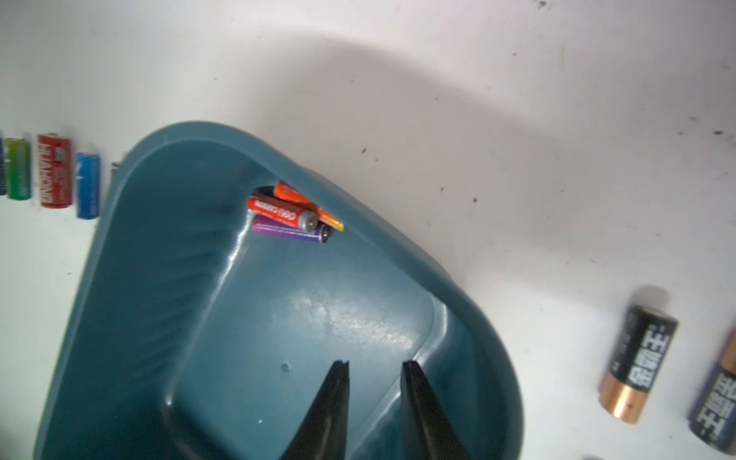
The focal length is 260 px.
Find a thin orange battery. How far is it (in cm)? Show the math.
Location: (280, 194)
Edge pixels: (275, 186), (342, 231)
Size in pixels = sqrt((342 - 275)^2 + (231 - 186)^2) = 81 px
Physical size: about 4.1 cm
Distance from the camera = focal length * physical size / size in pixels = 260 * 4.1 / 81 = 13.2 cm
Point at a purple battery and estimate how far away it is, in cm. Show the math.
Location: (264, 225)
Edge pixels: (252, 223), (329, 233)
Size in pixels = sqrt((329 - 252)^2 + (233 - 223)^2) = 78 px
Physical size: about 4.4 cm
Distance from the camera = focal length * physical size / size in pixels = 260 * 4.4 / 78 = 14.7 cm
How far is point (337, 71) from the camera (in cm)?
13.1
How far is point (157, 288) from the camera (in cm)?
13.8
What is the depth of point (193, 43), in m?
0.145
